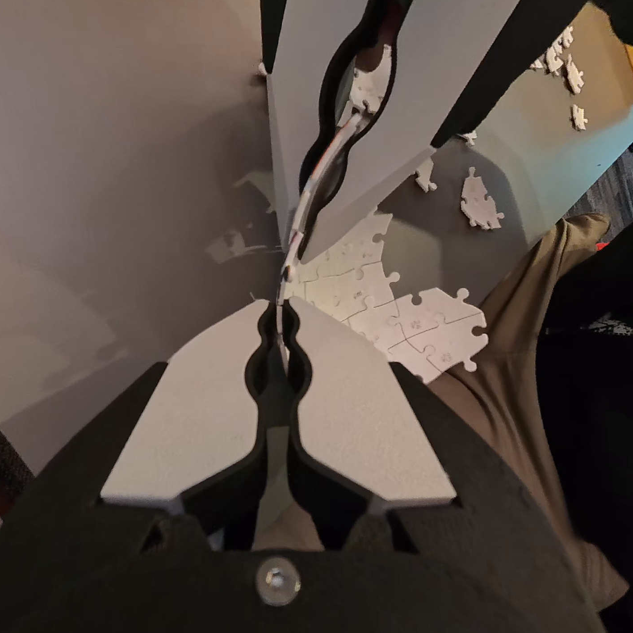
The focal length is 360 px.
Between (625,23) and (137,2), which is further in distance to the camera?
(625,23)

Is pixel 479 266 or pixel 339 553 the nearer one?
pixel 339 553

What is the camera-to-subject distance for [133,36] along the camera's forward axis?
0.482ft

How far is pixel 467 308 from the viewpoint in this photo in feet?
0.66

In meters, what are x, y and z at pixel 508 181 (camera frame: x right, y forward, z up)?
(0.168, 0.347, 0.120)

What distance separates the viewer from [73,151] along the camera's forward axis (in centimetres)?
12.7

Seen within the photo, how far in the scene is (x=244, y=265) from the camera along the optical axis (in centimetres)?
16.7

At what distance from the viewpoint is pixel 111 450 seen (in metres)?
0.07

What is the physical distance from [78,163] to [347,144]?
99 mm

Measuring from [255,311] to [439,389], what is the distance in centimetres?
30.5

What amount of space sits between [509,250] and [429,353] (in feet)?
0.63

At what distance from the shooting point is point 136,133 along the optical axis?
5.64 inches

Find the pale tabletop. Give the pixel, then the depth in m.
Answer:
[37,134], 0.121 m

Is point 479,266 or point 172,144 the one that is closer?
point 172,144

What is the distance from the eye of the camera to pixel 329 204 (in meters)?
0.13

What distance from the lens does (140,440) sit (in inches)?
2.71

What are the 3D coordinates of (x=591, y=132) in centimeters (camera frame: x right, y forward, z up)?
(34.8, 51.2, 23.4)

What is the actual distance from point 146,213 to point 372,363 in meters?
0.11
